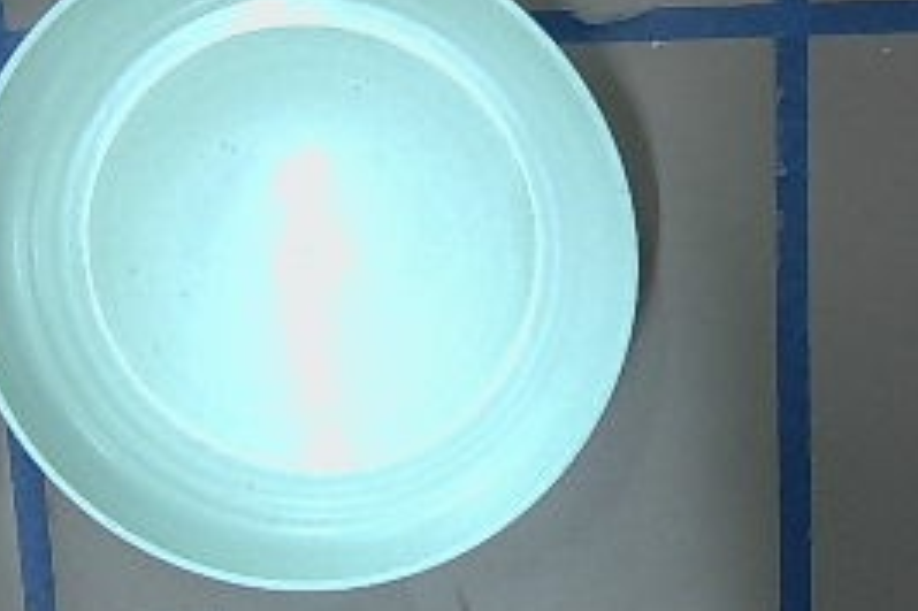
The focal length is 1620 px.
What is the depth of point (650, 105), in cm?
48.0
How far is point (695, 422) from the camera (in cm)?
49.7
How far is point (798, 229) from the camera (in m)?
0.49
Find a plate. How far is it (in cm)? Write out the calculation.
Position in the image: (298, 243)
Edges: (51, 10), (537, 496)
Apparent size = √((537 - 51)² + (496 - 10)²) = 687 px
Actual size ≈ 19.7 cm
Distance = focal length × actual size / apparent size = 1620 × 19.7 / 687 = 46.5 cm
